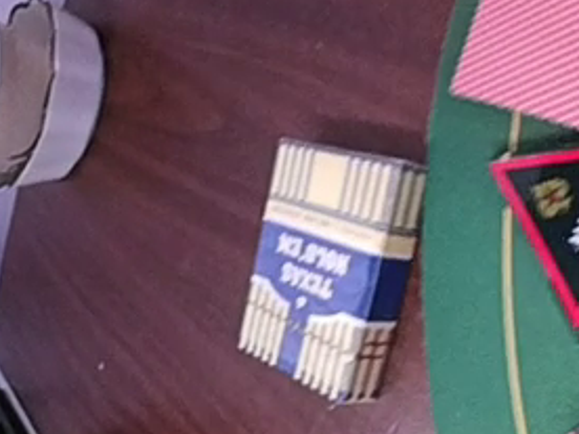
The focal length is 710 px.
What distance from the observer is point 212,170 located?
1.186 feet

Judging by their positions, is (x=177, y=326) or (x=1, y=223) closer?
(x=177, y=326)

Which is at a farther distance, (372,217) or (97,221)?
(97,221)

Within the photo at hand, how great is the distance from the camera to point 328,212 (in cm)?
27.1

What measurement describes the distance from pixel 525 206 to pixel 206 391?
197 millimetres

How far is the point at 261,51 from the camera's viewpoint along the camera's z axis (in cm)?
34.3

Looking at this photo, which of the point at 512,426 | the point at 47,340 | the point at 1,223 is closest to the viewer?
the point at 512,426

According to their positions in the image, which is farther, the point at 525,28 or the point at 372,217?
the point at 372,217

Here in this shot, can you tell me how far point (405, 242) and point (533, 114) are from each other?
0.07 metres

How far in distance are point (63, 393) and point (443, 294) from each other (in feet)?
1.04

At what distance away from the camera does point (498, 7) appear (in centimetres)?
23.8

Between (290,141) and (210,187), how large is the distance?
0.08 m

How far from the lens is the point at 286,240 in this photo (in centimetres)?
28.7

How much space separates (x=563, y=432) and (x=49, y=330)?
388 millimetres

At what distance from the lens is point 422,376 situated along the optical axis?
25.4cm

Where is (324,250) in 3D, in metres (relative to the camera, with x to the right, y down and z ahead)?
(0.013, 0.013, 0.270)

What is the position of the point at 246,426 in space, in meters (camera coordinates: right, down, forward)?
(-0.019, 0.098, 0.323)

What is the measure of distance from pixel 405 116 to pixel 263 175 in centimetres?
8.6

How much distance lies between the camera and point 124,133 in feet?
1.43

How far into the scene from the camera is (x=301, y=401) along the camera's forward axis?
0.30m

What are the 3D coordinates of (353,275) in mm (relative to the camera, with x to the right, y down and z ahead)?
(23, 21, 258)

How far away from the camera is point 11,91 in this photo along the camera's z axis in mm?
420

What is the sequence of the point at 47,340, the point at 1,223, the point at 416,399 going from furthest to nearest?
1. the point at 1,223
2. the point at 47,340
3. the point at 416,399
